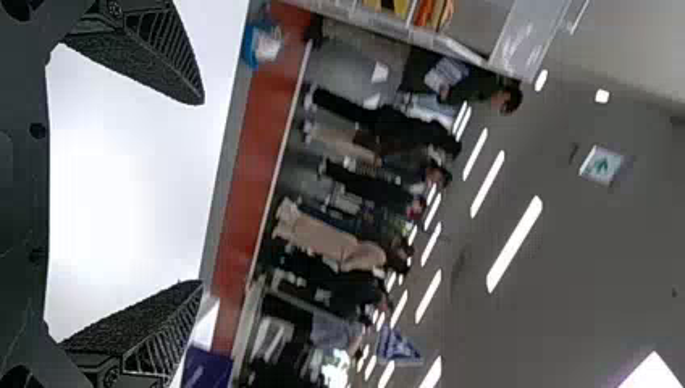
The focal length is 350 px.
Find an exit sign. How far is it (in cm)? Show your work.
Location: (603, 165)
Edge pixels: (587, 158), (617, 173)
Size in the image = √((617 − 587)² + (173 − 158)²) = 34 px
Physical size ≈ 25.3 cm
Depth = focal length × physical size ÷ size in the image = 350 × 25.3 ÷ 34 = 260.4 cm
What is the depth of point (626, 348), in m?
2.107
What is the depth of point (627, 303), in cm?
222.1
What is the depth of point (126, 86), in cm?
34.8
